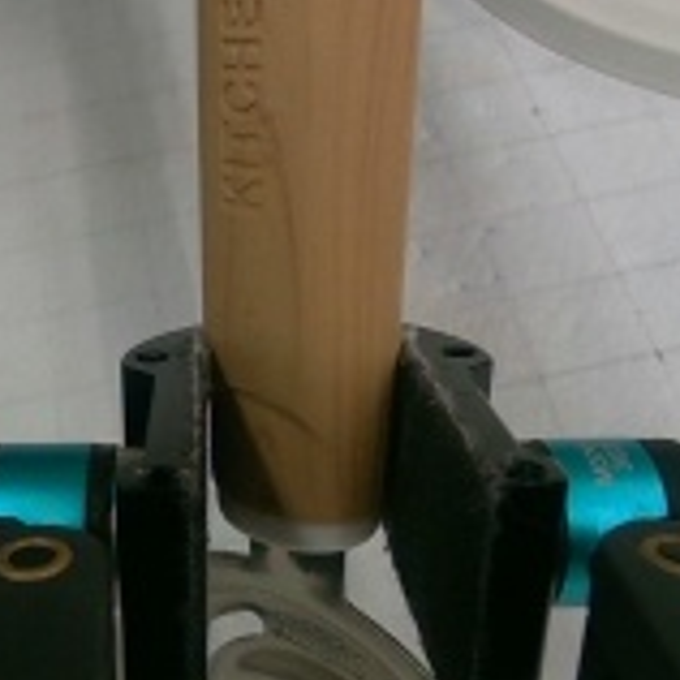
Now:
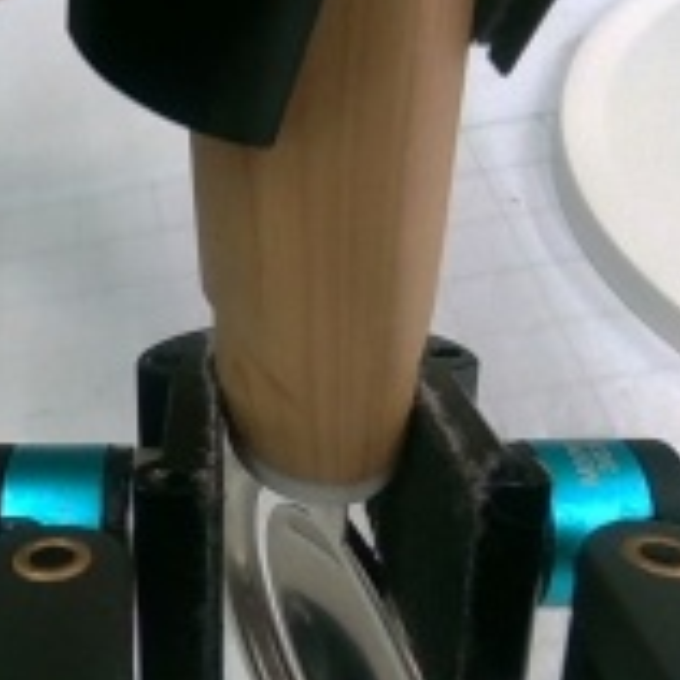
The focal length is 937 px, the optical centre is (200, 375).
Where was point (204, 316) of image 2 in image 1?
[36, 0]
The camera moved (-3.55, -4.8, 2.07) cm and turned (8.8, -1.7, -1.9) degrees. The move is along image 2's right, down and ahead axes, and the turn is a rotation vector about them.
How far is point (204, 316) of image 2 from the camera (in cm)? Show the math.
In image 1: (36, 0)
Lens distortion: small
Without the rotation = (36, 0) rotated by (-8.8, 1.7, 1.9) degrees = (81, 155)
Disparity in y = 155 - 316 = -161 px
Pixels from centre = 155 - 375 = -220 px
Depth = (focal length * move down - pixels from centre * move ahead) / disparity = (937 * (-4.8) - (-220) * 2.07) / (-161) = (-4497.6 - (-455.4)) / (-161) = -4042.2 / (-161) = 25.1 cm
